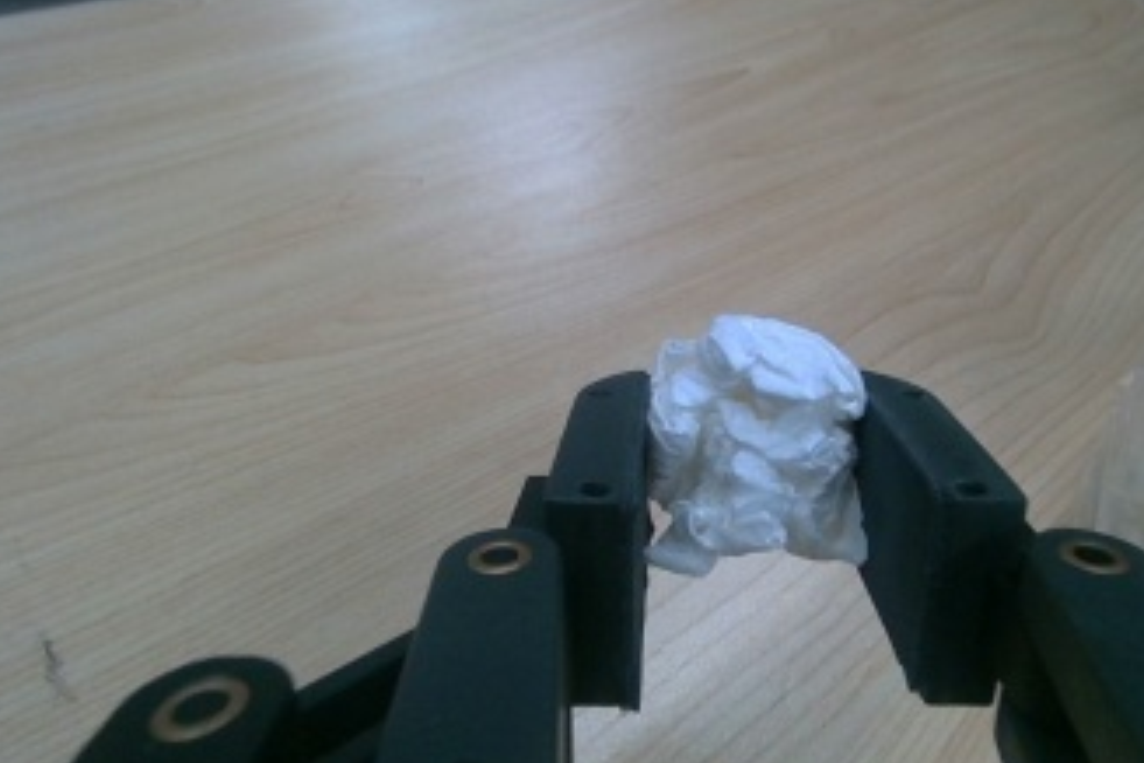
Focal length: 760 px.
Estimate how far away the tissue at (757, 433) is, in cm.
9.9
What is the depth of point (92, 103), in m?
0.287
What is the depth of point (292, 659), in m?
0.168
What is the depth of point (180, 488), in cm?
19.1
